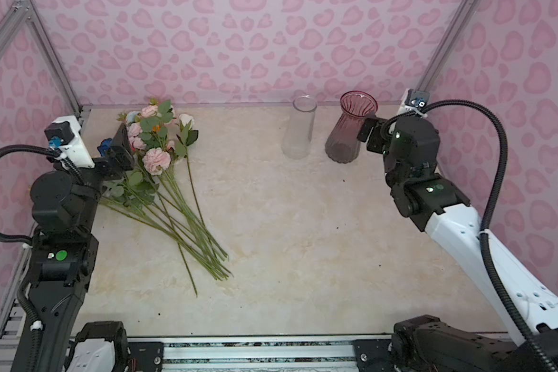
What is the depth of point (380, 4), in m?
0.999
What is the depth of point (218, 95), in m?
1.235
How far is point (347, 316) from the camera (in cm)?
81.3
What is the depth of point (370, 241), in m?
0.916
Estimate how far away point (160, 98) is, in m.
1.245
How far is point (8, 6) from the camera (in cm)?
91.2
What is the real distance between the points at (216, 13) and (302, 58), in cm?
31.5
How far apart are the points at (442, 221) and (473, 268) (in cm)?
6.9
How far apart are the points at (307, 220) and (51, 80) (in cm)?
89.3
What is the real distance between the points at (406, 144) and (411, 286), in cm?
46.3
